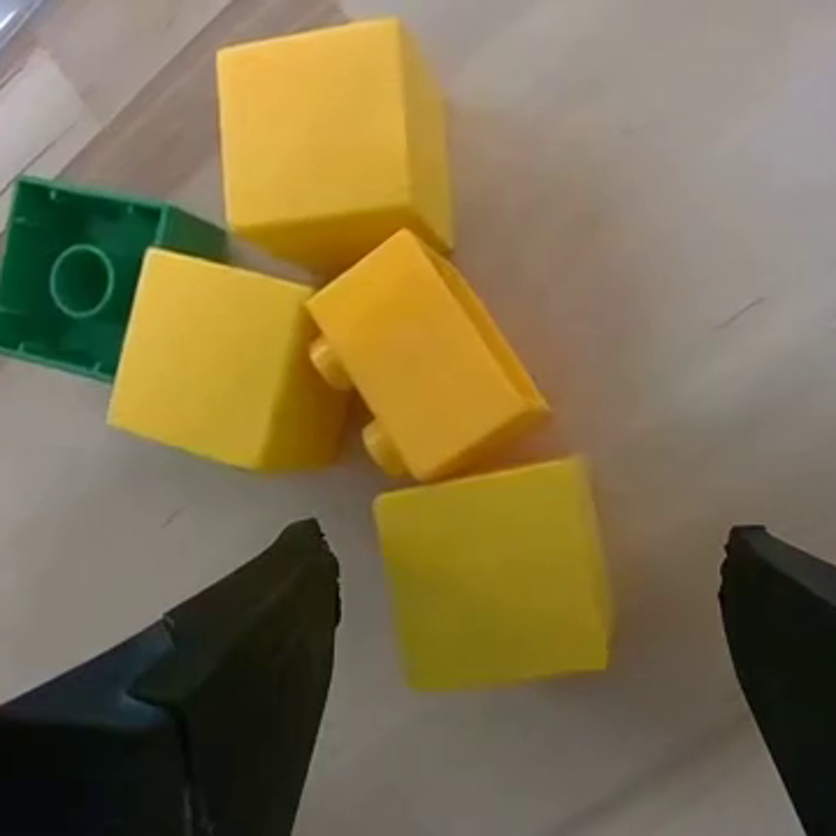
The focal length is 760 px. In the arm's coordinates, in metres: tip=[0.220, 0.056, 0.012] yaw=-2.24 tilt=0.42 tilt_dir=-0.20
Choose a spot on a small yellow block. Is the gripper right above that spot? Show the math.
Small yellow block: at (221, 393)
Where the gripper would land: (533, 556)
Offset right in the picture ≈ -0.047 m
Offset up in the picture ≈ 0.024 m
Picture right, in the arm's axes = (cos(yaw), sin(yaw)) = (cos(-2.24), sin(-2.24)) = (-0.620, -0.784)
Picture up, in the arm's axes = (-sin(yaw), cos(yaw)) = (0.784, -0.620)
Move = offset right · picture right + offset up · picture up = -0.047 · (-0.620, -0.784) + 0.024 · (0.784, -0.620) = (0.048, 0.022) m
Goal = tip + move = (0.220, 0.056) + (0.048, 0.022) = (0.268, 0.078) m
Length of the move = √(0.048² + 0.022²) = 0.053 m
Lined up (within 0.02 m)? 0.053 ≥ 0.02, so no
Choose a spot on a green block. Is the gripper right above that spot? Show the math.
Green block: at (82, 231)
Where the gripper would land: (533, 556)
Offset right in the picture ≈ -0.081 m
Offset up in the picture ≈ 0.054 m
Picture right, in the arm's axes = (cos(yaw), sin(yaw)) = (cos(-2.24), sin(-2.24)) = (-0.620, -0.784)
Picture up, in the arm's axes = (-sin(yaw), cos(yaw)) = (0.784, -0.620)
Move = offset right · picture right + offset up · picture up = -0.081 · (-0.620, -0.784) + 0.054 · (0.784, -0.620) = (0.093, 0.030) m
Goal = tip + move = (0.220, 0.056) + (0.093, 0.030) = (0.313, 0.086) m
Length of the move = √(0.093² + 0.030²) = 0.098 m
Lined up (within 0.02 m)? 0.098 ≥ 0.02, so no
